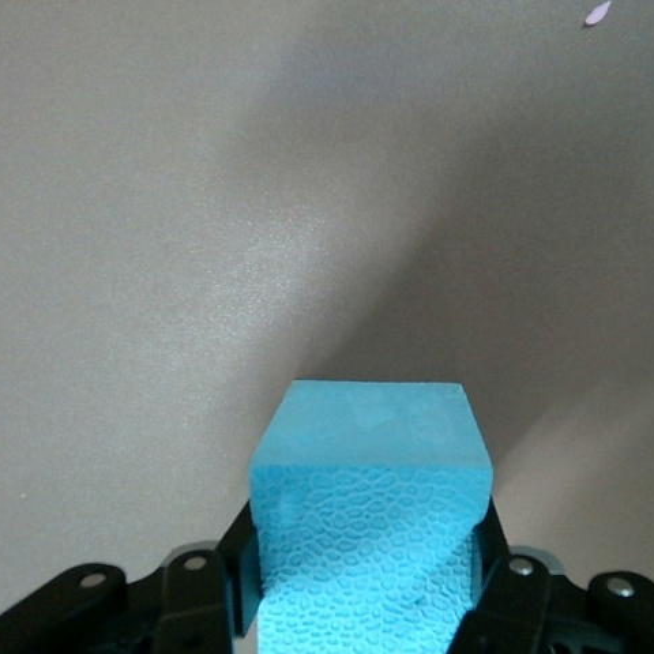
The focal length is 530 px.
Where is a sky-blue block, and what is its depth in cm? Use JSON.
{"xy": [371, 473], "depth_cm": 12.5}
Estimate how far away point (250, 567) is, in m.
0.13
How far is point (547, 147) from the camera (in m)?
0.17
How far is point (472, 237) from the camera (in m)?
0.18
